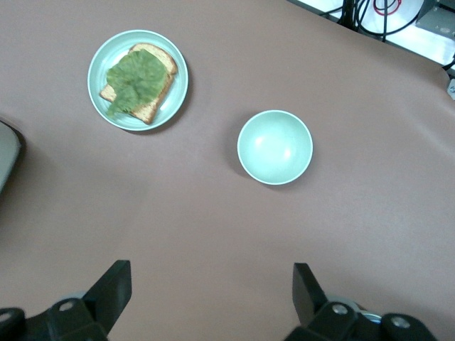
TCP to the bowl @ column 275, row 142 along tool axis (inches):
15.1
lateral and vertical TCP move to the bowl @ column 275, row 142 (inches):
3.9 right and 3.5 up
